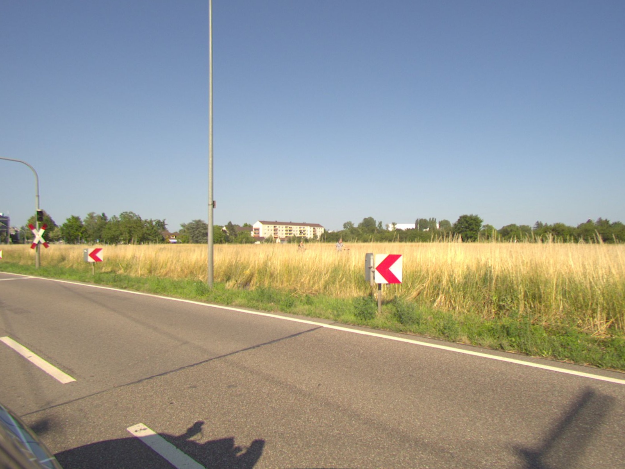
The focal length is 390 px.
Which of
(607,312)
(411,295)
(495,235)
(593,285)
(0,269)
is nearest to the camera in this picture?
(607,312)

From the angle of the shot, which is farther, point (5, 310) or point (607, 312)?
point (5, 310)

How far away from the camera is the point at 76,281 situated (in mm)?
14366

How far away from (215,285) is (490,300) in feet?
23.5

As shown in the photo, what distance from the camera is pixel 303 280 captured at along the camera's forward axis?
34.2 feet

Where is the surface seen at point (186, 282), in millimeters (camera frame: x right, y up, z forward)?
(-4019, -1502, 12593)

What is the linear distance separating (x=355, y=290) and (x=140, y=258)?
35.3 ft

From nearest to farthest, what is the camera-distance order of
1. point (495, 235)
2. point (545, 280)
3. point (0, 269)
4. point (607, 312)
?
point (607, 312) < point (545, 280) < point (495, 235) < point (0, 269)

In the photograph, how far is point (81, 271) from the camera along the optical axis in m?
17.6

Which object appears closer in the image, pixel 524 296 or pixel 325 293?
pixel 524 296

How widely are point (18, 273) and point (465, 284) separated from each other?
66.5 ft

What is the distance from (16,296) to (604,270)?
13.4 metres

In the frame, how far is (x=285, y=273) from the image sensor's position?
34.3 ft

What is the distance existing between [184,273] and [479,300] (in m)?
9.94

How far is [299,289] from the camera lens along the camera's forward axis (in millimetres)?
9220

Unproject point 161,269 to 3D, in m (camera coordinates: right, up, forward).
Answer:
(-5.74, -1.30, 15.03)

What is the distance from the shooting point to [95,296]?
10445mm

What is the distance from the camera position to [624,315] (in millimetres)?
5301

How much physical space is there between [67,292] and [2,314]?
338cm

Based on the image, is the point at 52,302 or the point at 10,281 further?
the point at 10,281

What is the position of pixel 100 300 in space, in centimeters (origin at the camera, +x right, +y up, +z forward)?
(-521, -158, 976)

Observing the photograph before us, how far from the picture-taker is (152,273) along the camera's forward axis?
48.0ft

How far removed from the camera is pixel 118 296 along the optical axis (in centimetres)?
1040
